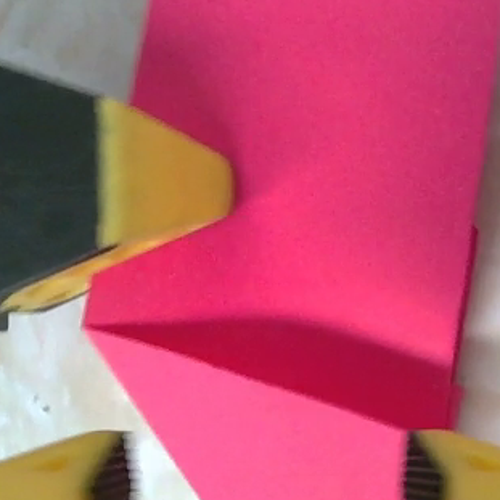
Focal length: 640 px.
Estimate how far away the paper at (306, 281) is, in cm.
16.1
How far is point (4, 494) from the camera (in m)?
0.071
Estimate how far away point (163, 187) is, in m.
0.151
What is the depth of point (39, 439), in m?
0.283
